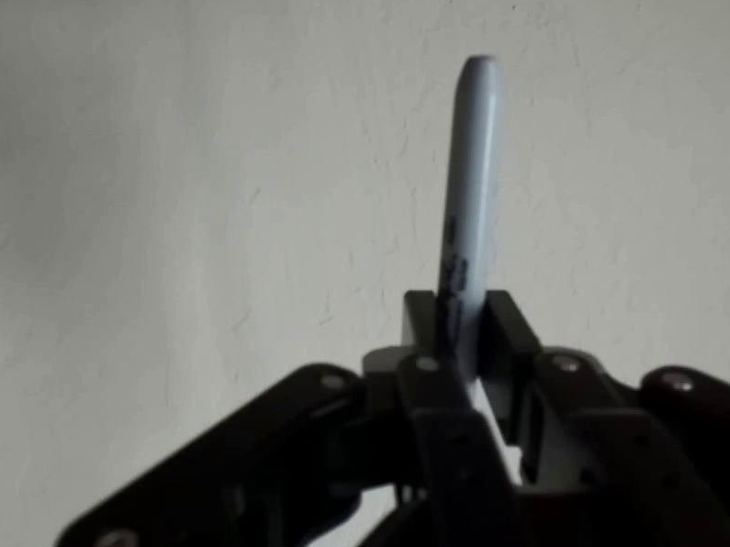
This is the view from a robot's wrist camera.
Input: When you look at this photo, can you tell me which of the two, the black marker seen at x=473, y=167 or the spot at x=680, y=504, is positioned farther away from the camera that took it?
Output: the black marker seen at x=473, y=167
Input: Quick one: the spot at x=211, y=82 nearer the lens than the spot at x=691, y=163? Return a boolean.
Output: true
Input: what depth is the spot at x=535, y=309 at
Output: approximately 329 mm
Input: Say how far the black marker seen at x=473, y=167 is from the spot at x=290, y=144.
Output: approximately 150 mm
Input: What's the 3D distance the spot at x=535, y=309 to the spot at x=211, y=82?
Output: approximately 183 mm
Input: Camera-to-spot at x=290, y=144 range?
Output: approximately 280 mm
